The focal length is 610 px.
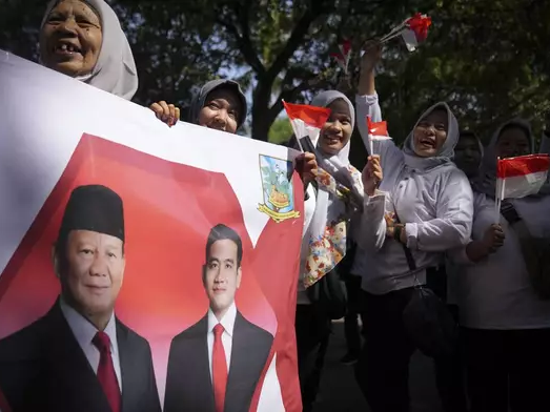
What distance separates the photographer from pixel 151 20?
8225 mm

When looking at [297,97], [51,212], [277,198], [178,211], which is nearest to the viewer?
[51,212]

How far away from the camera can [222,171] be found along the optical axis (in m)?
2.05

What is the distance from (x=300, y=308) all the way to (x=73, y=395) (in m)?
1.30

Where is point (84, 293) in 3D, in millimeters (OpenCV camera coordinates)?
(-493, 228, 1574)

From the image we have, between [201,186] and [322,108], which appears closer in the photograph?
[201,186]

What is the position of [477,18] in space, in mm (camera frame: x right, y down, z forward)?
(2317, -2145, 7102)

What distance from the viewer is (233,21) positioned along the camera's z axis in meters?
9.41

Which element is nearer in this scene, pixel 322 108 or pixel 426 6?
pixel 322 108

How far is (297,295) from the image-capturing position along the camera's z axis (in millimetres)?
2536

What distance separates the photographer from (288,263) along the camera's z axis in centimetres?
223

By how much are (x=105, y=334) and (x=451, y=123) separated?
6.10 ft

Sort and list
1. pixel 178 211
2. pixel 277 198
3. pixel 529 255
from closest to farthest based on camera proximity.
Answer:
pixel 178 211, pixel 277 198, pixel 529 255

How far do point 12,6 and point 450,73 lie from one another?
6205 mm

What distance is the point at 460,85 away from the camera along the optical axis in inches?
350

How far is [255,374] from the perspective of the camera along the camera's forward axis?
2.00 m

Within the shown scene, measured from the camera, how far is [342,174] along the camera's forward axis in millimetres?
2612

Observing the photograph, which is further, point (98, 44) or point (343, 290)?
point (343, 290)

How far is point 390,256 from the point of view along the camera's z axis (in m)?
2.61

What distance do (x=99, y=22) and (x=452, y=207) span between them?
1.56 m

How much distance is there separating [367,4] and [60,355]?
24.9ft

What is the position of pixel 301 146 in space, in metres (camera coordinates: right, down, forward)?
(0.10, -0.23, 2.40)

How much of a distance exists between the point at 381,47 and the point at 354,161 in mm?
3406
